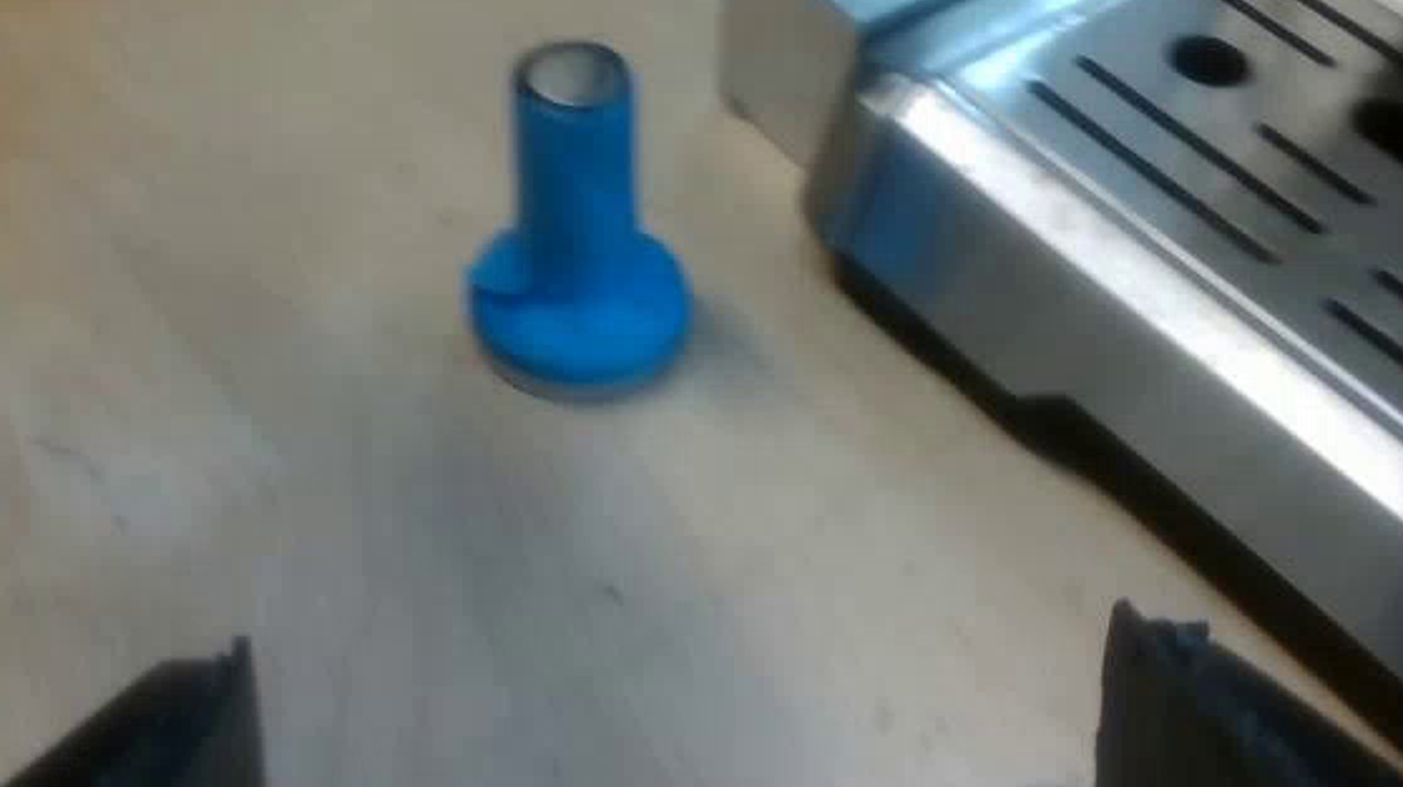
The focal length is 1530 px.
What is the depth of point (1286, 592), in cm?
31.7
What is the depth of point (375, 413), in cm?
33.5
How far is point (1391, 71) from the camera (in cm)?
34.2
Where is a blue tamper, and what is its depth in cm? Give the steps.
Position in the image: (582, 240)
Edges: (517, 67), (602, 388)
Span in the image = √((602 − 517)² + (388 − 67)²) = 332 px
True span ≈ 7.1 cm
Distance from the camera = focal length × true span / span in the image = 1530 × 7.1 / 332 = 32.7 cm
